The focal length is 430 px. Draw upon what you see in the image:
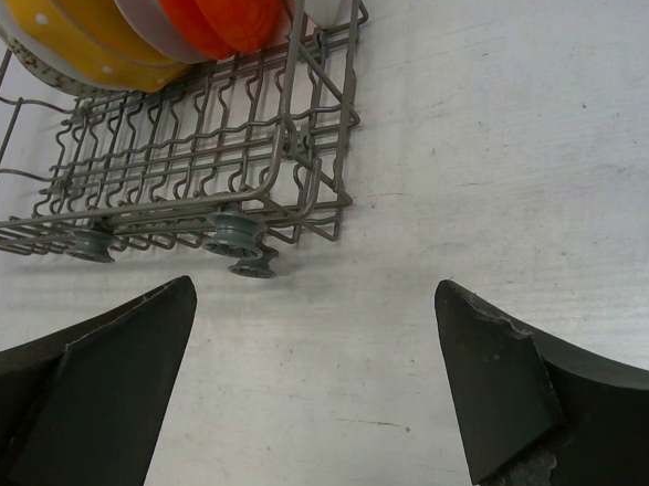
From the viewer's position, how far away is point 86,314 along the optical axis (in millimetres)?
389

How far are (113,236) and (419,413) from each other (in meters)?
0.217

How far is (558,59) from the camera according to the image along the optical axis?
239 millimetres

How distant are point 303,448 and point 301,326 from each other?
7.2cm

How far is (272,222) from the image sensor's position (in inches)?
9.74

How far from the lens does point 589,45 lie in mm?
233

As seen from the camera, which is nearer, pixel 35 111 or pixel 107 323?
pixel 107 323

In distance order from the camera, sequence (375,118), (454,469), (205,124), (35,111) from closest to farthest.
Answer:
(454,469)
(375,118)
(205,124)
(35,111)

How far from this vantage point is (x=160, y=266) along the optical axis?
0.357 meters

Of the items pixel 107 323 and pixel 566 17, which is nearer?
pixel 107 323

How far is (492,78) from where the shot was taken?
256 millimetres

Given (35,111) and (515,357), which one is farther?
(35,111)

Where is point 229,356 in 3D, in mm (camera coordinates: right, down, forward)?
(-65, 78, 297)

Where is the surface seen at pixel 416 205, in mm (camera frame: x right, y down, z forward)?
(55, -22, 259)

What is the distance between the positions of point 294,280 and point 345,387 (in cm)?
7.7

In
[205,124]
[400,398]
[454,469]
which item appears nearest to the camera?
[454,469]

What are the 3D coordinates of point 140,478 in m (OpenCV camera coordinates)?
(-0.047, 0.061, 0.111)

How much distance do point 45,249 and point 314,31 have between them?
1.095ft

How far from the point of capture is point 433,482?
0.213 meters

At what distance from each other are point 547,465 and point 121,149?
17.46 inches

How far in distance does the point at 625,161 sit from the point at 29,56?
391 millimetres

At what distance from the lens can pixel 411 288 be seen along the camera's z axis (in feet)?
0.807

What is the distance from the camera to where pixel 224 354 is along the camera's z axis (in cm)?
29.9
